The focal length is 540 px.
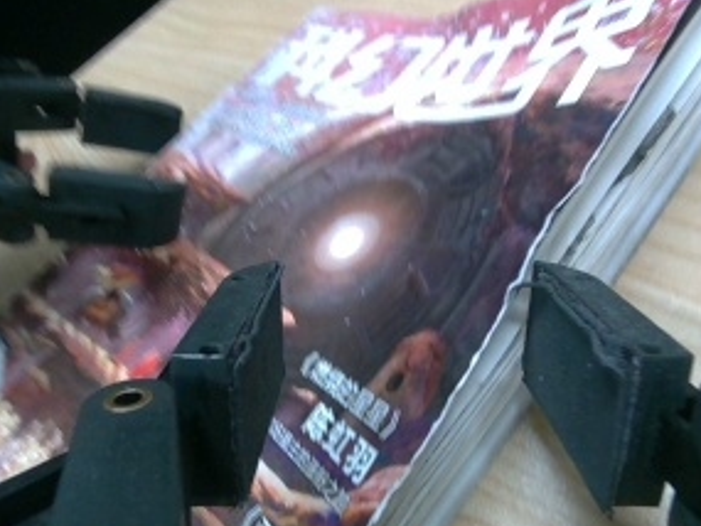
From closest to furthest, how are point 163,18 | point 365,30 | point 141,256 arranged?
point 141,256, point 365,30, point 163,18

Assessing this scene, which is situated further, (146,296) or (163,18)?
(163,18)

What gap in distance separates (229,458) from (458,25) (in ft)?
0.57

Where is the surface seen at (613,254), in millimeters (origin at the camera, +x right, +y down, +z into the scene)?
(64, -2, 128)

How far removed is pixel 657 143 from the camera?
0.13m

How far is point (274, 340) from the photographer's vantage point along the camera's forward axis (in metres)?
0.09

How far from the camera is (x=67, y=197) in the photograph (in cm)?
15.8

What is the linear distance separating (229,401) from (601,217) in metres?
0.10

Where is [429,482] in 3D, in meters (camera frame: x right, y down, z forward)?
(0.016, 0.045, 0.108)

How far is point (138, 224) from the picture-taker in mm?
168

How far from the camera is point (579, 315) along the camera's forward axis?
77mm

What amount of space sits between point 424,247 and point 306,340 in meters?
0.04

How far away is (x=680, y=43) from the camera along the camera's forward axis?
0.13m

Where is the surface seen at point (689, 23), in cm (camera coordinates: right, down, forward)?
(8.3, -5.9, 12.9)

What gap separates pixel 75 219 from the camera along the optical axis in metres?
0.16

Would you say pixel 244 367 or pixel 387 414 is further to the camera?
pixel 387 414

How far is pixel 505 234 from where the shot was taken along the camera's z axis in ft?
0.41

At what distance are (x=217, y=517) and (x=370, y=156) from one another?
0.11 m

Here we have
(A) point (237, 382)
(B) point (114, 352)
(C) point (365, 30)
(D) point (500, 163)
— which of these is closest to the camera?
(A) point (237, 382)

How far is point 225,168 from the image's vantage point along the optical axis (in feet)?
0.68

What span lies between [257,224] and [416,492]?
102mm

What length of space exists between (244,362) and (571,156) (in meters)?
0.09

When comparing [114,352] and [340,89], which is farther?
[340,89]
